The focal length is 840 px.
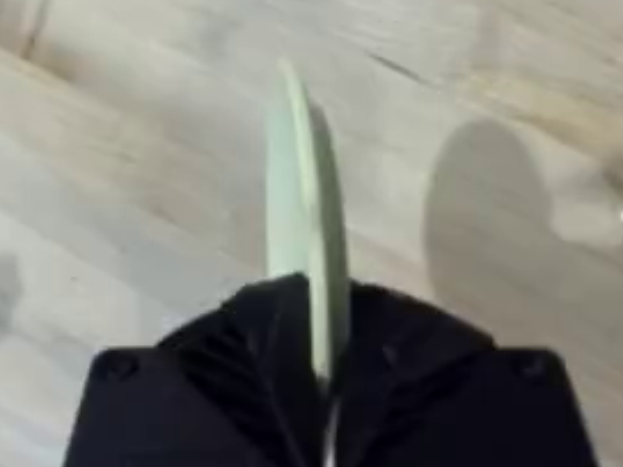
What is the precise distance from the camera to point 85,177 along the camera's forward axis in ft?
1.668

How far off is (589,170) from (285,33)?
0.183 m

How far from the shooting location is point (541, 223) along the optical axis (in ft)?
1.446

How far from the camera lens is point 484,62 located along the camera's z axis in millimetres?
445

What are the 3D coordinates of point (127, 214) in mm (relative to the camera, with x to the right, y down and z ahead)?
(-110, -12, 503)

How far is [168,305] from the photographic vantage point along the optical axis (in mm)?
497

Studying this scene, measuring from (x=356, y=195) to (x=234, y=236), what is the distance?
75 millimetres

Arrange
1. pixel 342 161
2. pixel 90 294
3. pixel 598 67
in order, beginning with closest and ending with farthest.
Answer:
1. pixel 598 67
2. pixel 342 161
3. pixel 90 294

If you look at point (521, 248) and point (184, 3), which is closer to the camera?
point (521, 248)

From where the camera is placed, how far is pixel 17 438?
52.7 cm

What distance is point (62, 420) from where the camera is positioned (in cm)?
51.9

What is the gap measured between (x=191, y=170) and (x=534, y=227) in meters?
0.197

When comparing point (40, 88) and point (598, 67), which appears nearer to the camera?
point (598, 67)

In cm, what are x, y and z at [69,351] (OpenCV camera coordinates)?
(-14.8, 7.3, 51.5)

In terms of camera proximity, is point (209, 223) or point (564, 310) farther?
point (209, 223)

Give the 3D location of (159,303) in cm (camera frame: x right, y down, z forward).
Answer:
(-9.1, 4.2, 49.9)

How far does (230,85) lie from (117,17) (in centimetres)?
8.3

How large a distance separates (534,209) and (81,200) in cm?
26.6

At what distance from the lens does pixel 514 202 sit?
444 millimetres

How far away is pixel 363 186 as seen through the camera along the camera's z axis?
0.465m

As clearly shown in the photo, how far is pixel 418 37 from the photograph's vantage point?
0.454 m

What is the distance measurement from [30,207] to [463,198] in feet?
0.867

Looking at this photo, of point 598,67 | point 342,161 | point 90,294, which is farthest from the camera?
point 90,294
